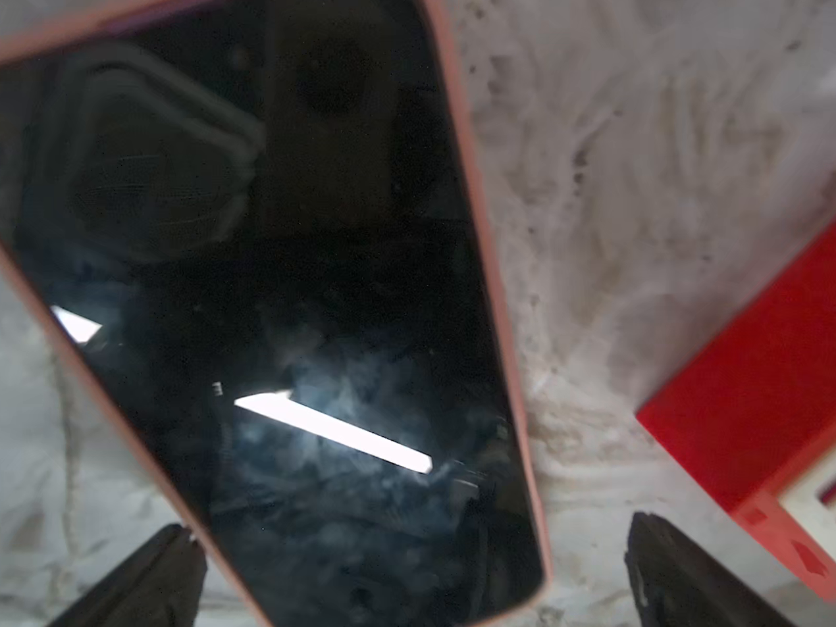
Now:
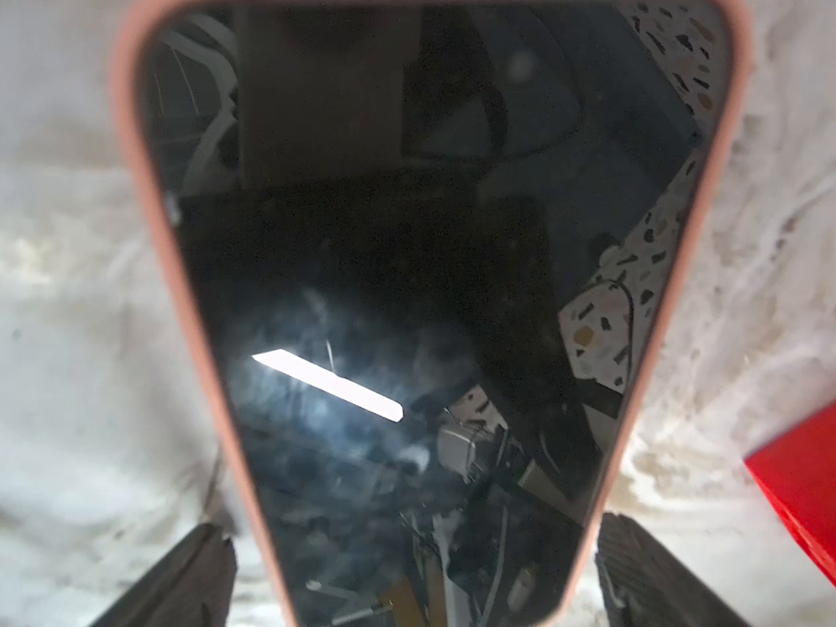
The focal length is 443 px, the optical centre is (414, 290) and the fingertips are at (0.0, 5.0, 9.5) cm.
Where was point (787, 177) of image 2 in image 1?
[558, 112]
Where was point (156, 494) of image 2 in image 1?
[13, 490]
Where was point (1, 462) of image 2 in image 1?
out of view
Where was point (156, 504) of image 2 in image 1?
[16, 502]
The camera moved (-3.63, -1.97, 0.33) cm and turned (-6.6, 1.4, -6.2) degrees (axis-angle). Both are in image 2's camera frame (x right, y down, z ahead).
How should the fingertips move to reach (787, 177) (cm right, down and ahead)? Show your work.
Same point in image 1: (558, 112)
Lens distortion: small
With the camera's turn undone = (558, 112) rotated by (6.6, -1.4, 6.2) degrees = (575, 69)
Disparity in x = 575 - 787 = -212 px
Pixels from centre = 575 - 414 = 161 px
Depth = (focal length * move right - pixels from centre * move ahead) / disparity = (443 * (-3.63) - 161 * 0.33) / (-212) = (-1608.09 - 53.13) / (-212) = -1661.22 / (-212) = 7.8 cm
Right of the camera = (x - centre x) * depth / focal length = (787 - 414) * 7.8 / 443 = 6.6 cm
Down from the camera = (y - centre y) * depth / focal length = (177 - 290) * 7.8 / 443 = -2.0 cm
From the fingertips = (right, down, depth) - fingertips = (6.6, -2.0, 7.8) - (0.0, 5.0, 9.5) = (6.6, -7.0, -1.7) cm
Between the fingers? no
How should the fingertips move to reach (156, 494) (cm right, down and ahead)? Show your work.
Same point in image 1: (13, 490)
Lens distortion: small
With the camera's turn undone = (13, 490) rotated by (6.6, -1.4, 6.2) degrees = (-7, 392)
Disparity in x = -7 - 156 = -163 px
Pixels from centre = -7 - 414 = -421 px
Depth = (focal length * move right - pixels from centre * move ahead) / disparity = (443 * (-3.63) - (-421) * 0.33) / (-163) = (-1608.09 - (-138.93)) / (-163) = -1469.16 / (-163) = 9.0 cm
Right of the camera ~ -5.3 cm
Down from the camera ~ 3.9 cm
From the fingertips = (right, down, depth) - fingertips = (-5.3, 3.9, 9.0) - (0.0, 5.0, 9.5) = (-5.3, -1.1, -0.5) cm
Between the fingers? no
